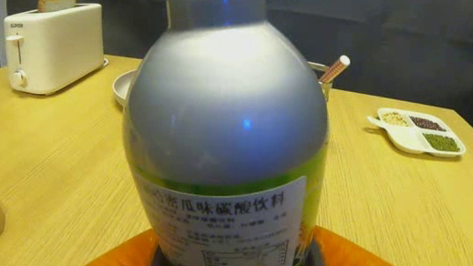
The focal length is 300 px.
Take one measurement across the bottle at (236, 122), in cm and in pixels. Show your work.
Physical size ≈ 5.8 cm
Edges: (124, 105), (328, 136)
Size in the image = √((328 − 124)² + (136 − 105)²) = 206 px
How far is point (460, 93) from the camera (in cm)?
63.6
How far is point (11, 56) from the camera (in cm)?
42.6
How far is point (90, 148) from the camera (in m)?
0.341
